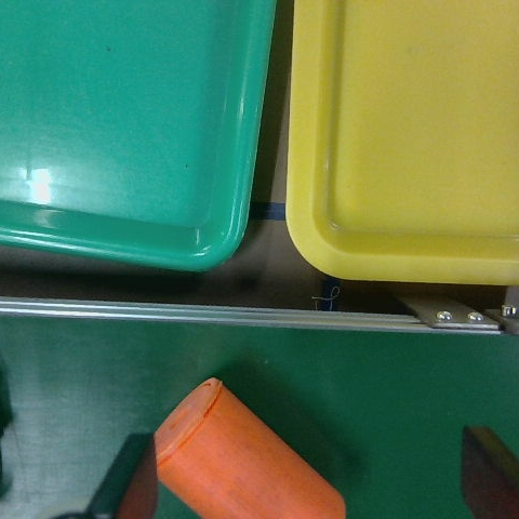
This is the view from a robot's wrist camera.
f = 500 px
Q: The plain orange cylinder at [243, 464], left or right of the fingertips, and how much? Report lengths in cm.
A: left: 2.1 cm
Q: how far forward along the tool axis is the plain orange cylinder at [243, 464] relative to the finger tips
Report lengths in cm.
A: 2.9 cm
